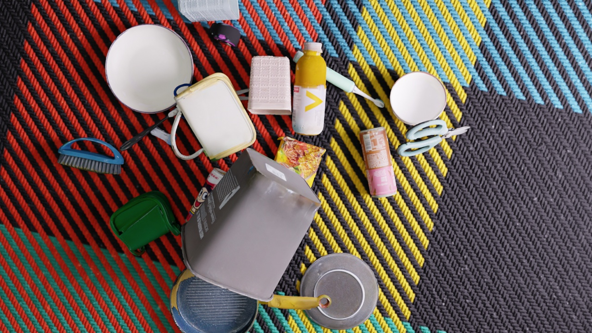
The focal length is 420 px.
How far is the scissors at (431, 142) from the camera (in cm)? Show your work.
Opposite edges: (404, 156), (468, 125)
Real span parallel to the image plane ≈ 15.2 cm
Span in pixels = √((468 − 404)² + (156 − 125)²) = 71 px
Distance from the camera = focal length × real span / span in pixels = 420 × 15.2 / 71 = 89.9 cm
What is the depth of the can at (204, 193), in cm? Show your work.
Opposite edges: (224, 171), (186, 220)
Real span parallel to the image plane ≈ 13.9 cm
Span in pixels = √((224 − 186)² + (220 − 171)²) = 62 px
Distance from the camera = focal length × real span / span in pixels = 420 × 13.9 / 62 = 94.2 cm
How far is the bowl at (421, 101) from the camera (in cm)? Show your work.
Opposite edges: (389, 98), (446, 98)
Real span parallel to the image plane ≈ 12.0 cm
Span in pixels = 446 − 389 = 57 px
Distance from the camera = focal length × real span / span in pixels = 420 × 12.0 / 57 = 88.4 cm
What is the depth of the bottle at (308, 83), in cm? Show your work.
Opposite edges: (313, 42), (307, 135)
Real span parallel to the image plane ≈ 19.6 cm
Span in pixels = √((313 − 307)² + (135 − 42)²) = 93 px
Distance from the camera = focal length × real span / span in pixels = 420 × 19.6 / 93 = 88.5 cm
